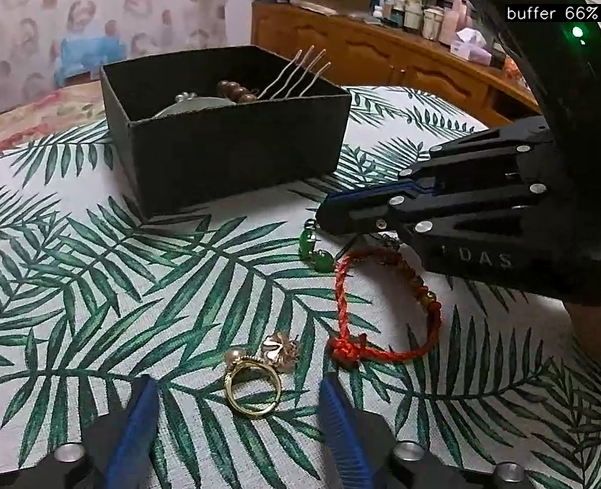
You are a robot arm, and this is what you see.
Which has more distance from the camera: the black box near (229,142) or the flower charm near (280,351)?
black box
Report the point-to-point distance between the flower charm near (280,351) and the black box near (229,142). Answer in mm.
107
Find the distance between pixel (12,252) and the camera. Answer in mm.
150
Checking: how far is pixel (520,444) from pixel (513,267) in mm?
82
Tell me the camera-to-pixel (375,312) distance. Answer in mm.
161
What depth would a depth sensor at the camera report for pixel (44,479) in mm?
49
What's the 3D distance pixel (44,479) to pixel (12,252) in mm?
150
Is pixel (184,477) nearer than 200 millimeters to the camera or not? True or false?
true
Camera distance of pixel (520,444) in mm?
122
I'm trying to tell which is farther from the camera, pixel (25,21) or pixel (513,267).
pixel (25,21)
